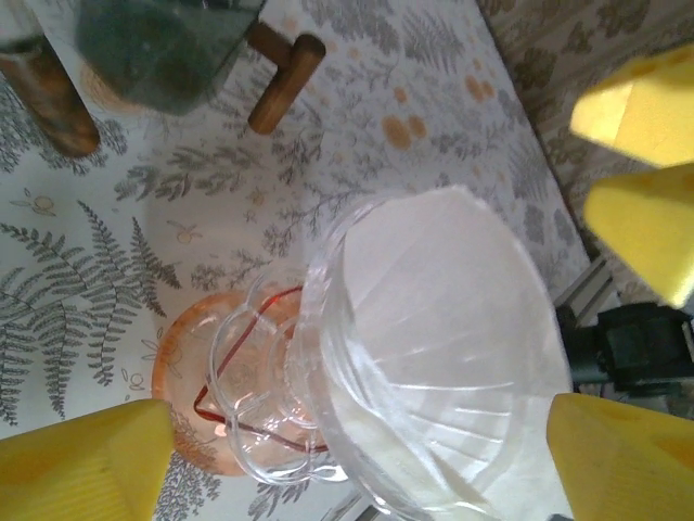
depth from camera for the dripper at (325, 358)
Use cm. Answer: about 10.7 cm
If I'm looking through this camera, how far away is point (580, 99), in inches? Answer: about 7.0 in
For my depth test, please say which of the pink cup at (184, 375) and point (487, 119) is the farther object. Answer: point (487, 119)
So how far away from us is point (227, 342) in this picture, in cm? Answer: about 26.2 cm
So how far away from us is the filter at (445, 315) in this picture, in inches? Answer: about 6.9 in
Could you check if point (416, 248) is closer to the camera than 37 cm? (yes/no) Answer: yes
